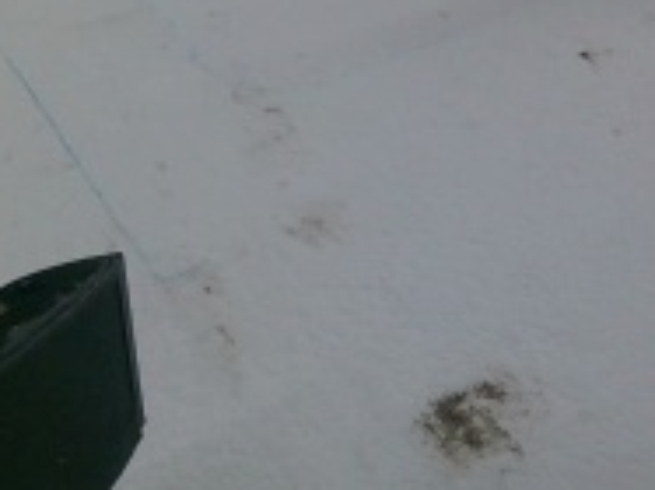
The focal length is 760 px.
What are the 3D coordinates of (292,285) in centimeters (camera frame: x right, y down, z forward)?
(-0.8, 1.1, 20.3)

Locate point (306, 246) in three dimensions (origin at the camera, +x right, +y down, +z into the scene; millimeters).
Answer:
(-5, 0, 212)

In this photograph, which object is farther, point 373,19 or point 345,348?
point 373,19

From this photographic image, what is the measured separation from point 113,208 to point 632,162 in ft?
0.512

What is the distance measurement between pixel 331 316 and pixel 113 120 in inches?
4.26

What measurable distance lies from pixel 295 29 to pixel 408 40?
0.139ft

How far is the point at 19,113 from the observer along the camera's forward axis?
0.260m

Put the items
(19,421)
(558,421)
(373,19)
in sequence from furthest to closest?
(373,19) → (558,421) → (19,421)

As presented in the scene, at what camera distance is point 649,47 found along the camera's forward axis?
0.886 feet

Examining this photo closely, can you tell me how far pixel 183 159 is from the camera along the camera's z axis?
0.788 feet

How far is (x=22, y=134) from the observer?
25.2cm

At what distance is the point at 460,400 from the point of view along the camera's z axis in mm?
175

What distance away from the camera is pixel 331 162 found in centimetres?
23.6

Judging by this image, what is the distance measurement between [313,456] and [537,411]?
2.05 inches

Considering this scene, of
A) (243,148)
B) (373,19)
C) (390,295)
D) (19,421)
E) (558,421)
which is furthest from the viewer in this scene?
(373,19)

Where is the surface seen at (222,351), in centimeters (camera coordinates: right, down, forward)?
(-2.5, 2.6, 19.0)

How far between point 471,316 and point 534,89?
10.2cm

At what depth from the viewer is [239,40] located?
28.5 centimetres

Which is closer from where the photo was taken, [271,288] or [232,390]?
[232,390]

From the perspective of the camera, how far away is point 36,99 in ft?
0.871

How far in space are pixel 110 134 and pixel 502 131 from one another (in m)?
0.124

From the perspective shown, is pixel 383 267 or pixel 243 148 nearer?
pixel 383 267

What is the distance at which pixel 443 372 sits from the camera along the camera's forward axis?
0.181m
